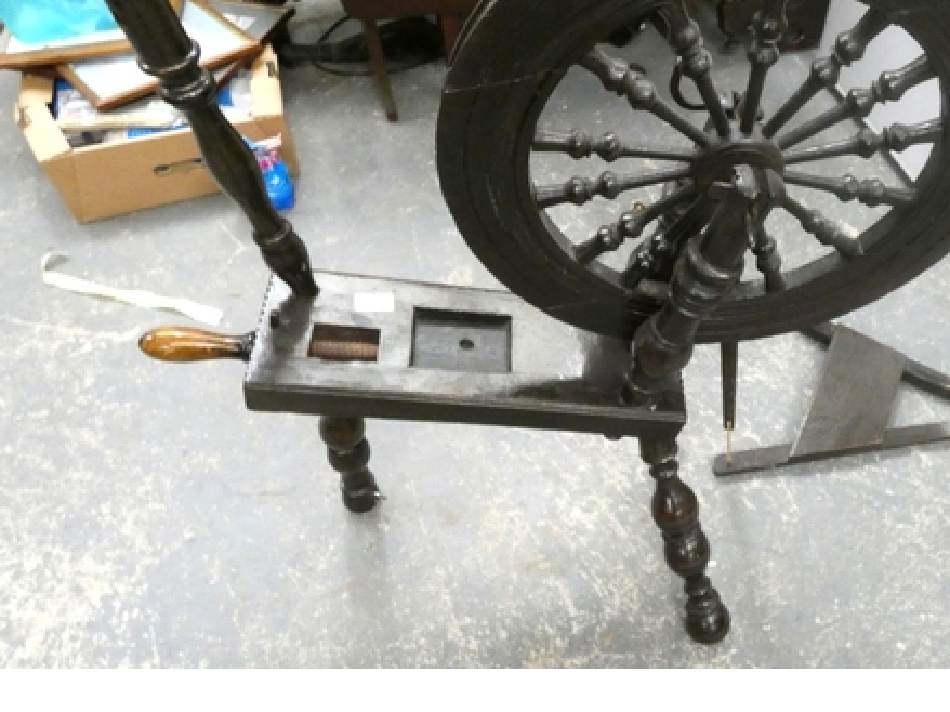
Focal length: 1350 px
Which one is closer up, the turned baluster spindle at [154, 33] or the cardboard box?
I'd say the turned baluster spindle.

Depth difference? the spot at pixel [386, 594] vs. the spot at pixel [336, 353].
23cm farther.

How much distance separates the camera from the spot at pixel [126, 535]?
Estimated at 158cm.

